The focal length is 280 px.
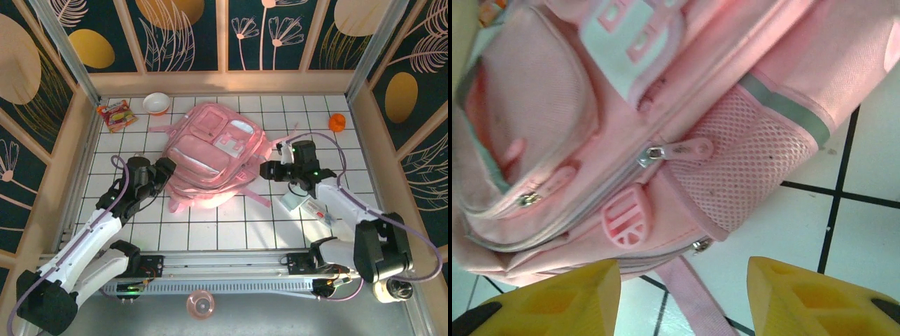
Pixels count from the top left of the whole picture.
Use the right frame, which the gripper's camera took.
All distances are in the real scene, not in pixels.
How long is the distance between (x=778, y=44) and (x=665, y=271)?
0.588 ft

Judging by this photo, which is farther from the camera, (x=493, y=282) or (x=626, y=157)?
(x=493, y=282)

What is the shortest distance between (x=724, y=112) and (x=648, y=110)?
0.05 meters

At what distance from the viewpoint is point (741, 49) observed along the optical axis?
0.16 m

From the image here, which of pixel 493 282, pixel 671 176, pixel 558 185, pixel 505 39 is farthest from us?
pixel 493 282

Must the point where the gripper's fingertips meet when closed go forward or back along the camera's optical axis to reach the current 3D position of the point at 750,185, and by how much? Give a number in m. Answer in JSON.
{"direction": "forward", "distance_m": 0.056}

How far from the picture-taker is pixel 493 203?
0.20 metres

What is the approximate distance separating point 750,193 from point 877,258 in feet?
0.26

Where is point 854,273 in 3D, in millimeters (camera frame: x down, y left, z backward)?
(58, -101, -155)

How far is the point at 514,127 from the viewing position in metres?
0.24

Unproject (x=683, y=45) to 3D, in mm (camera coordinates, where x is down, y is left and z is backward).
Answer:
(-77, -5, -169)

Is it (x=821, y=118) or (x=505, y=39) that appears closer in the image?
(x=821, y=118)

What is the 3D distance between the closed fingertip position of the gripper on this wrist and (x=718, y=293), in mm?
117

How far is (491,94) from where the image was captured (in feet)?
0.93

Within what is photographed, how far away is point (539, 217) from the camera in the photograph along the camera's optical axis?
0.20 metres

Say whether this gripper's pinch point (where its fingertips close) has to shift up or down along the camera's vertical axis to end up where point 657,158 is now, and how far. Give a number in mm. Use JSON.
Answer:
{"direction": "up", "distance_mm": 42}

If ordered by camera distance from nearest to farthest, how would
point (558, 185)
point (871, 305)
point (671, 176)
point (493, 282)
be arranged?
point (871, 305) → point (671, 176) → point (558, 185) → point (493, 282)

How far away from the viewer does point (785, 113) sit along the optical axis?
146 millimetres

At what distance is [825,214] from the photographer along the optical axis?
16.9 cm

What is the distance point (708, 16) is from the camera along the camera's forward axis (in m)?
0.17

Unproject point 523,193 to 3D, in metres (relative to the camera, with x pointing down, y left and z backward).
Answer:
(0.016, 0.107, -0.193)

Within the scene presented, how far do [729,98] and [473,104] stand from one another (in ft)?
0.85

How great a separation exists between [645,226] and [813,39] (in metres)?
0.14

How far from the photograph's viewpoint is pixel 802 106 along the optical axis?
143 mm

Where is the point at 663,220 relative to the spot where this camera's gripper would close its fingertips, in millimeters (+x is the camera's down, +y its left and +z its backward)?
(-4, 10, -78)

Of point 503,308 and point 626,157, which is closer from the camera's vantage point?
point 503,308
